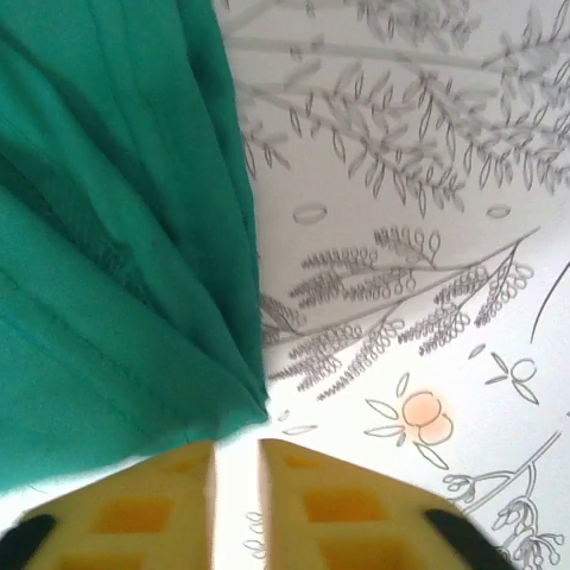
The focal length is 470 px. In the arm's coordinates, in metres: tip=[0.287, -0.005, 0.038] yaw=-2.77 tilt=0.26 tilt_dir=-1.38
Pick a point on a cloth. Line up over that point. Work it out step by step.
Cloth: at (56, 317)
Spot straight below the gripper: (232, 413)
Error right in the image ≈ -0.041 m
Error up in the image ≈ 0.026 m
Image right, in the arm's axes = (cos(yaw), sin(yaw)) = (cos(-2.77), sin(-2.77)) = (-0.932, -0.363)
Image up, in the arm's axes = (-sin(yaw), cos(yaw)) = (0.363, -0.932)
Move = error right × image right + error up × image up = -0.041 × (-0.932, -0.363) + 0.026 × (0.363, -0.932) = (0.048, -0.009) m
Goal = tip + move = (0.287, -0.005) + (0.048, -0.009) = (0.335, -0.014) m
Distance to move = √(0.048² + (-0.009)²) = 0.049 m
Lined up to begin with (within 0.02 m)? 0.049 ≥ 0.02, so no
